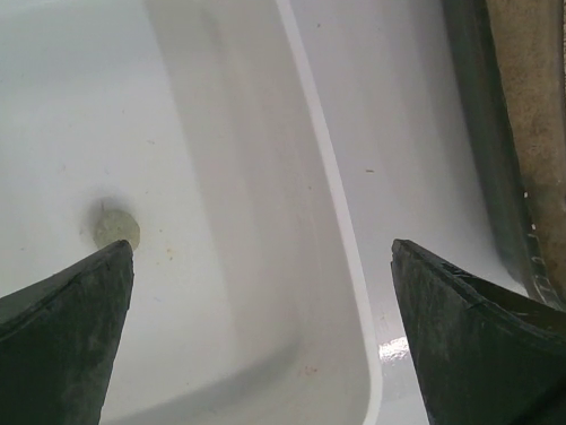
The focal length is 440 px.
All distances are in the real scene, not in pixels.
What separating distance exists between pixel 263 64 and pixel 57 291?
0.219m

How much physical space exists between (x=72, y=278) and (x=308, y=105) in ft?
0.541

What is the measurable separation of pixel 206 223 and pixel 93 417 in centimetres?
19.9

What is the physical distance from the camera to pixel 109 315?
12.5 cm

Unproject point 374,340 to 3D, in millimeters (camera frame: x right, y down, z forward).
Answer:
(53, 74, 258)

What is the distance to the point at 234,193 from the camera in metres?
0.312

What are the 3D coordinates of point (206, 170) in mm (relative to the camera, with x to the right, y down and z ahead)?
(-54, -30, 307)

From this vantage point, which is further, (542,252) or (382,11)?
(382,11)

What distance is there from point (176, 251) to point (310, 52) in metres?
0.172

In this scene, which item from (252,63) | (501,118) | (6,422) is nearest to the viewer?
(6,422)

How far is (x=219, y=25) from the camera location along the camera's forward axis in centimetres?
30.0

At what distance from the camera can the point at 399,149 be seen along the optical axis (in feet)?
1.104

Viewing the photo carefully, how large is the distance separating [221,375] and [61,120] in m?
0.210

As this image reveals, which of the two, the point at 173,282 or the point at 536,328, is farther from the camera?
the point at 173,282

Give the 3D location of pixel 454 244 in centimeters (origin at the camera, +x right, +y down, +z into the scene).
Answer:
(13.5, 2.5, 35.1)

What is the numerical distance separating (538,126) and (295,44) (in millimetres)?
157

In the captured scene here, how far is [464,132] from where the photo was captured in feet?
1.136

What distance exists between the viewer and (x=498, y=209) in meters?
0.334

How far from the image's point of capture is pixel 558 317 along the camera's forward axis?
8.6cm

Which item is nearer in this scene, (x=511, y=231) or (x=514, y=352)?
(x=514, y=352)

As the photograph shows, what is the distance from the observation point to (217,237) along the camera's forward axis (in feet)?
1.023

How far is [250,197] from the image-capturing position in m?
0.314

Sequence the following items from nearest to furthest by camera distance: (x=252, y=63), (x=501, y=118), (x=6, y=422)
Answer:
(x=6, y=422) → (x=501, y=118) → (x=252, y=63)
